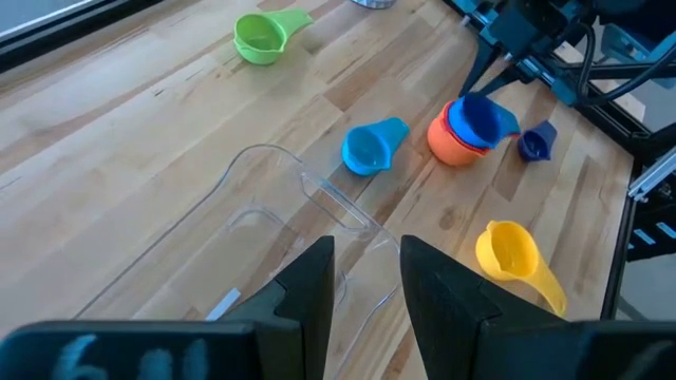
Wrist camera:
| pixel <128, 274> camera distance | 12 inches |
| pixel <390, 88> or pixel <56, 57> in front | pixel <56, 57> |
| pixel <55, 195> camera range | 13 inches |
